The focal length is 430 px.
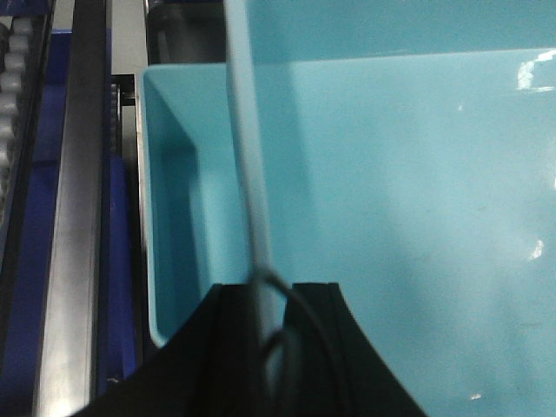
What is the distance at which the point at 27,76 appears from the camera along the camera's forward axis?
0.48 m

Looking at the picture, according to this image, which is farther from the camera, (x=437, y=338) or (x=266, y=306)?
(x=437, y=338)

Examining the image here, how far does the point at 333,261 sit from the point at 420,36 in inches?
4.82

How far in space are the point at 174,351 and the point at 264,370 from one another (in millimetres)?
17

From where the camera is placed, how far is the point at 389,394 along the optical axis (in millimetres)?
70

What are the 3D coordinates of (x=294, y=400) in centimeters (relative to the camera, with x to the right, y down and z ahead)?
(0.5, 3.6, 7.3)

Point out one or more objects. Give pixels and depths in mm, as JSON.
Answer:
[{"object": "steel rail", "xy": [74, 218], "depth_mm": 348}]

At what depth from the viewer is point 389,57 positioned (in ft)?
0.75

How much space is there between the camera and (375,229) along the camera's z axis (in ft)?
0.69

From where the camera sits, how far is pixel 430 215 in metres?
0.21

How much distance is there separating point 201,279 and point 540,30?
0.28m

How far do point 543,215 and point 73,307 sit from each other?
0.30 metres

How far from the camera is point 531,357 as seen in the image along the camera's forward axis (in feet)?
0.68

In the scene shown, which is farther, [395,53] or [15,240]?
[15,240]

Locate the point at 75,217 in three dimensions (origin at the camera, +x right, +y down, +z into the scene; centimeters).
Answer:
(-15.5, 2.3, 34.9)

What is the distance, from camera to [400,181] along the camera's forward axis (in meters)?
0.21

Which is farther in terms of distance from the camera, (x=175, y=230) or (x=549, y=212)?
(x=175, y=230)

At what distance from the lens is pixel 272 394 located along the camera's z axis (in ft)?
0.25
